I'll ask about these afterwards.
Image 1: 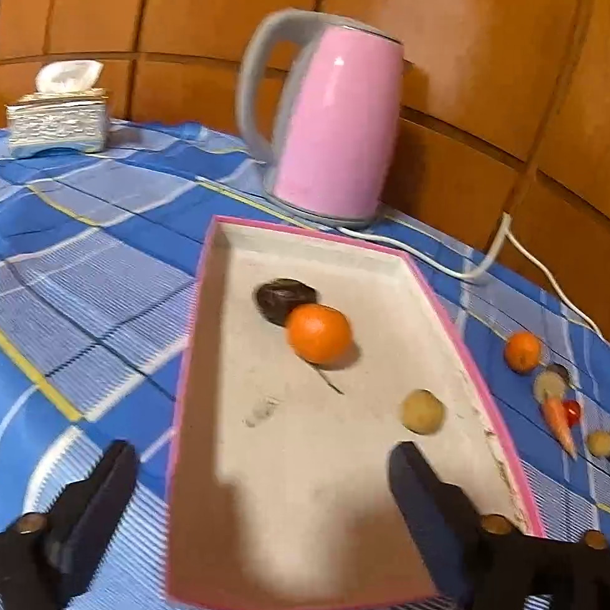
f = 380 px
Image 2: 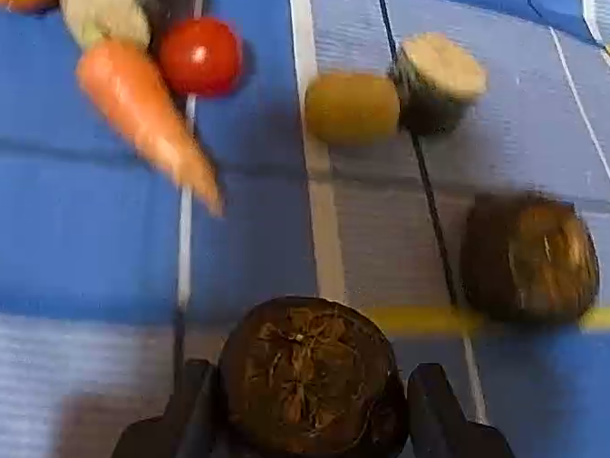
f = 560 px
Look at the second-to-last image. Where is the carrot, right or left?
Right
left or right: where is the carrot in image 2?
Left
